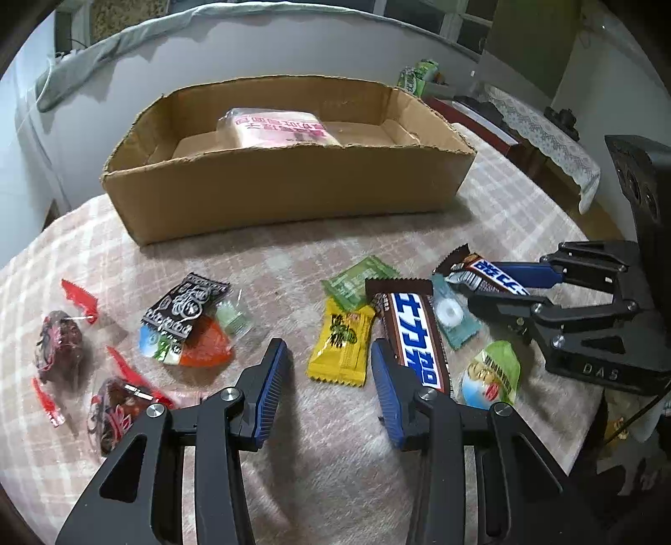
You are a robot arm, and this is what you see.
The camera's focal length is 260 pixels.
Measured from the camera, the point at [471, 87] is 0.807 m away.
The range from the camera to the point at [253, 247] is 0.158 m.
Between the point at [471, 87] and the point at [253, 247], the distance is 1.280 m.
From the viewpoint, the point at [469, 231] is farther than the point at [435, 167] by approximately 0.046 m.
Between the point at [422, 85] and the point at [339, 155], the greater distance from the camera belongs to the point at [422, 85].
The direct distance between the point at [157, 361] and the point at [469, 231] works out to 0.243 m.
